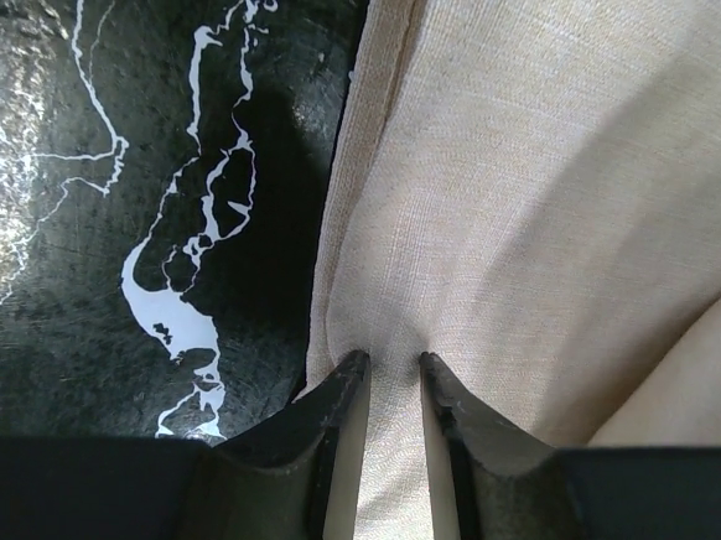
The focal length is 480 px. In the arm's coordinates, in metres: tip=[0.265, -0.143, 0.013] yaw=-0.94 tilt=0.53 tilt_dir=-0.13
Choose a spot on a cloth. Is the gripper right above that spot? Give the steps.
Cloth: pixel (563, 174)
Going straight down, the gripper lands at: (389, 360)
Gap right in the image: about 0.055 m
Gap up in the image: about 0.054 m
Image right, in the arm's axes = (cos(yaw), sin(yaw)) = (cos(-0.94), sin(-0.94)) = (0.590, -0.808)
Image up, in the arm's axes = (-sin(yaw), cos(yaw)) = (0.808, 0.590)
Move = gap right * image right + gap up * image up = 0.055 * (0.590, -0.808) + 0.054 * (0.808, 0.590) = (0.076, -0.013) m
Goal = tip + move = (0.265, -0.143) + (0.076, -0.013) = (0.341, -0.156) m
Length of the move = sqrt(0.076^2 + (-0.013)^2) = 0.077 m
Lined up (within 0.02 m)? 0.077 >= 0.02, so no
